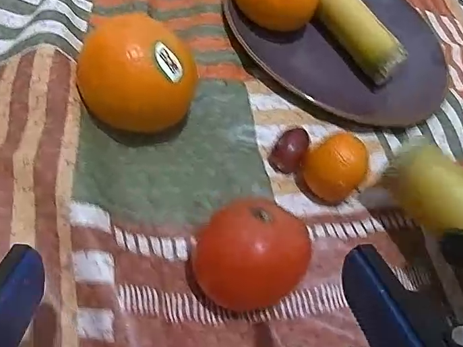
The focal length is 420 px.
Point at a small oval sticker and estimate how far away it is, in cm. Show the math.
Position in the image: (168, 62)
Opposite edges: (154, 46), (180, 78)
Size in pixels = sqrt((180 - 154)^2 + (78 - 46)^2) = 41 px
True size ≈ 2.1 cm
Distance from the camera = focal length * true size / size in pixels = 420 * 2.1 / 41 = 21.5 cm
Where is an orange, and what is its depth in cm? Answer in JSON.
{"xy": [135, 71], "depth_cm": 19.5}
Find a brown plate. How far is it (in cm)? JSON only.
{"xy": [307, 62], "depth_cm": 29.0}
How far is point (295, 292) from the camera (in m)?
0.183
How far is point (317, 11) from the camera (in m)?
0.305
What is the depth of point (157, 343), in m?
0.152
